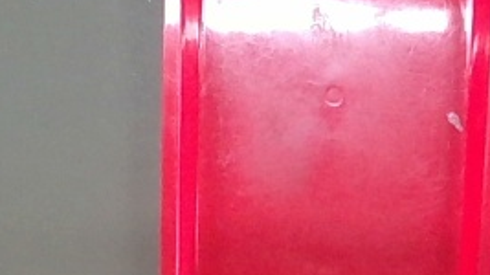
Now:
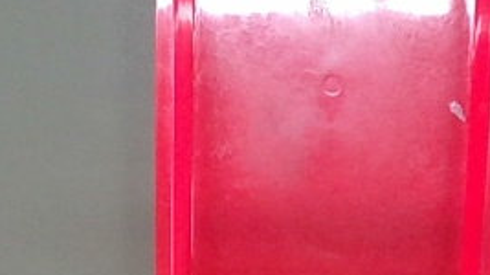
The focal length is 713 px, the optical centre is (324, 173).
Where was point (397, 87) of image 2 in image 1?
[396, 98]
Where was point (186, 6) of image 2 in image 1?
[193, 19]
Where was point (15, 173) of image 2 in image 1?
[24, 180]
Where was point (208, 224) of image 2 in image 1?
[212, 231]
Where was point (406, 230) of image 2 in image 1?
[405, 237]
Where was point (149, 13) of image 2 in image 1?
[157, 26]
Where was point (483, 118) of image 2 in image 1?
[480, 129]
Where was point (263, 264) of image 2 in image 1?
[265, 271]
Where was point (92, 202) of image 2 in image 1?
[99, 209]
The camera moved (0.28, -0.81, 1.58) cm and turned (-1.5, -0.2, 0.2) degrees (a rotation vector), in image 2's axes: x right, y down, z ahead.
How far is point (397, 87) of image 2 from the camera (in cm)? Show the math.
Same point in image 1: (396, 98)
Lens distortion: small
With the camera's turn undone = (396, 98) rotated by (1.5, 0.2, -0.2) degrees = (398, 79)
Disparity in y = 79 - 87 = -8 px, too small to triangulate
Depth ≈ 55.5 cm
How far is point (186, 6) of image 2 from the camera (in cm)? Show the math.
Same point in image 1: (193, 19)
Lens distortion: small
With the camera's turn undone = (193, 19) rotated by (1.5, 0.2, -0.2) degrees = (194, 0)
Disparity in x = 194 - 186 = 8 px, too small to triangulate
Depth ≈ 54.0 cm
